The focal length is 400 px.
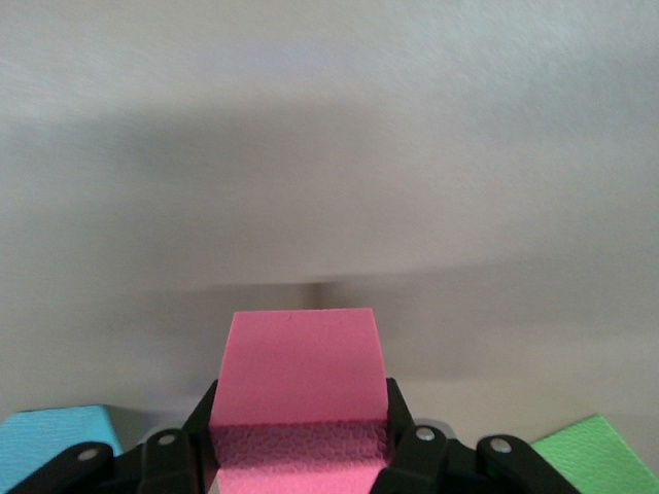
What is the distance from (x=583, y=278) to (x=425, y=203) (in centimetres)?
9.6

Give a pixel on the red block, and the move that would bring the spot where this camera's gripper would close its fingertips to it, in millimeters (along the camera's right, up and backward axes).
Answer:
(302, 395), offset (1, 12, 34)

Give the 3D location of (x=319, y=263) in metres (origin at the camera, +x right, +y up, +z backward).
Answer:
(-0.006, -0.008, -0.208)

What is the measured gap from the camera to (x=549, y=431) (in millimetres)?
249

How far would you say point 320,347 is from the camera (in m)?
0.15

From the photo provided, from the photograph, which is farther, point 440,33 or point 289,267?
point 289,267

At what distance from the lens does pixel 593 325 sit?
0.22 m

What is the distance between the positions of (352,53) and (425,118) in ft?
0.14

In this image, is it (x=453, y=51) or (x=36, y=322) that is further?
(x=36, y=322)

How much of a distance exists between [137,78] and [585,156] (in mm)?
209

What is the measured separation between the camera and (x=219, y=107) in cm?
18.0

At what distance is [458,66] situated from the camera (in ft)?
0.57

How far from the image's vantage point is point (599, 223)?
199 millimetres

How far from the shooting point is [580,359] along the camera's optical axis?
22.9cm

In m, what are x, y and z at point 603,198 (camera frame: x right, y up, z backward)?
(0.133, 0.025, -0.194)

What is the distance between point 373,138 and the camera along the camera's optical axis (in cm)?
18.5

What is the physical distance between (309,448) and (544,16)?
19.1 centimetres

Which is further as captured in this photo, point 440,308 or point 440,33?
point 440,308
